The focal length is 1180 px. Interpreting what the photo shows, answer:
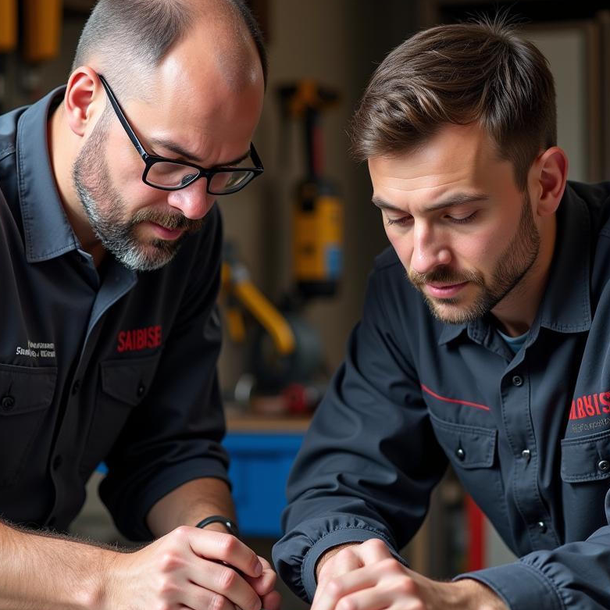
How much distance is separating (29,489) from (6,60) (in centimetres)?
180

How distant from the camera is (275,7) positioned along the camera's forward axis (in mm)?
4421

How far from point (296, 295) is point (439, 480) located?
8.56 ft

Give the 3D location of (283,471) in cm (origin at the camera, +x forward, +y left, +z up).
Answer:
(330, 6, -47)

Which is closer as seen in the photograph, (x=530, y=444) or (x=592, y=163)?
(x=530, y=444)

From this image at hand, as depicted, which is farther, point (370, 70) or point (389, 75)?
point (370, 70)

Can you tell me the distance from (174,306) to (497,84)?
2.07 feet

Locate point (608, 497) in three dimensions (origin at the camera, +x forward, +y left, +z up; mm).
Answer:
(1352, -349, -221)

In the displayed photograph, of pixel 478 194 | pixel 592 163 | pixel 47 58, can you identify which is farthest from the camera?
pixel 592 163

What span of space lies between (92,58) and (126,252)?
0.28m

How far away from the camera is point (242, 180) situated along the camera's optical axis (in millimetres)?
1680

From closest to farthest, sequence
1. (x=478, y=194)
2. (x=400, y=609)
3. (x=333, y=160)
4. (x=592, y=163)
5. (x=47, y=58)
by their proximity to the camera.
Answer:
(x=400, y=609), (x=478, y=194), (x=47, y=58), (x=592, y=163), (x=333, y=160)

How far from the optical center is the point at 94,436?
177 cm

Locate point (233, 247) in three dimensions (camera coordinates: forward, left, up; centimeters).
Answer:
(392, 24, 19)

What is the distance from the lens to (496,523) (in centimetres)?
173

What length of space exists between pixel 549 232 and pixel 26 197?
717mm

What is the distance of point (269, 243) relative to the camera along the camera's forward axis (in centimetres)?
438

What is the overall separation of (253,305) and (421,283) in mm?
2386

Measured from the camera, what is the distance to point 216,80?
1.54m

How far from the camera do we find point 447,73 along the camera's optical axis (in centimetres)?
148

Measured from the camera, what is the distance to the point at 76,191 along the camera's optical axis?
64.9 inches

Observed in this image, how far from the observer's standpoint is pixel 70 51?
341 centimetres

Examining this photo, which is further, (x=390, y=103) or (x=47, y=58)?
(x=47, y=58)
